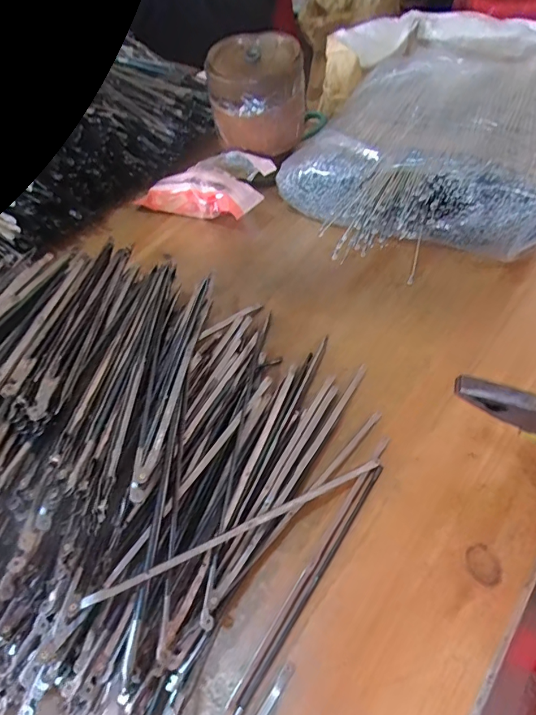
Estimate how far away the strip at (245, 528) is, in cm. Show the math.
Opposite edges: (80, 606), (379, 464)
Real size ≈ 17.8 cm
Size in pixels = √((379 − 80)² + (606 − 464)²) = 331 px
Focal length ≈ 440 px
Distance = focal length × real size / size in pixels = 440 × 17.8 / 331 = 23.7 cm
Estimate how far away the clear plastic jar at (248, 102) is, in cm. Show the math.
Opposite edges: (271, 31), (271, 158)
Real size ≈ 11.8 cm
Size in pixels = 158 − 31 = 127 px
Distance = focal length × real size / size in pixels = 440 × 11.8 / 127 = 40.9 cm
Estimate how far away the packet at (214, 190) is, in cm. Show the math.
Opposite edges: (135, 201), (262, 201)
Real size ≈ 12.2 cm
Size in pixels = 262 − 135 = 127 px
Distance = focal length × real size / size in pixels = 440 × 12.2 / 127 = 42.3 cm
